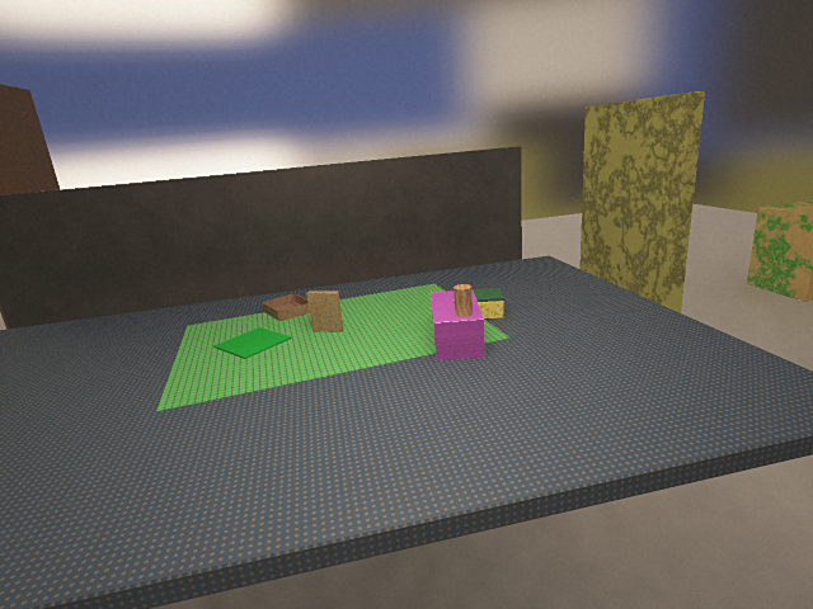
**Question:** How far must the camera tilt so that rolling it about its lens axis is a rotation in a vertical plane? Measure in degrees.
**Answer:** approximately 19°

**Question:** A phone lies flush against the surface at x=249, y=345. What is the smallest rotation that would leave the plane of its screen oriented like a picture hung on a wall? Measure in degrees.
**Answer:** approximately 90°

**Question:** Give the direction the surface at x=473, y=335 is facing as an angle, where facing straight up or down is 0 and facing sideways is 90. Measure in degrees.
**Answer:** approximately 90°

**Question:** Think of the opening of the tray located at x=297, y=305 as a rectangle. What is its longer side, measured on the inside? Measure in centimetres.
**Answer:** approximately 9 cm

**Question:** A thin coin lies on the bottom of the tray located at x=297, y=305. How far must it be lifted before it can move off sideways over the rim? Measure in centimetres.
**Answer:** approximately 2 cm

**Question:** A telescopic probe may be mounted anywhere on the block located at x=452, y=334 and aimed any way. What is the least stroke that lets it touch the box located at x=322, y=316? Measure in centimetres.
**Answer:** approximately 16 cm

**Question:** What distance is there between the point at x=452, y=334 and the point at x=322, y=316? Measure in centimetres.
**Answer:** approximately 27 cm

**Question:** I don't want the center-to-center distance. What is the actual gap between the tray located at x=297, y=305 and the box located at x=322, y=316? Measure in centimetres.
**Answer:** approximately 9 cm

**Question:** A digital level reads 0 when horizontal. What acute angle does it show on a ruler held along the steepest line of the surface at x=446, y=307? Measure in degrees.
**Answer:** approximately 0°

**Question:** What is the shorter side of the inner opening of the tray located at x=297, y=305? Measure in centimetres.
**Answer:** approximately 7 cm

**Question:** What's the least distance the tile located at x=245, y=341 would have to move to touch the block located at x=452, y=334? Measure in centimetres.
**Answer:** approximately 26 cm

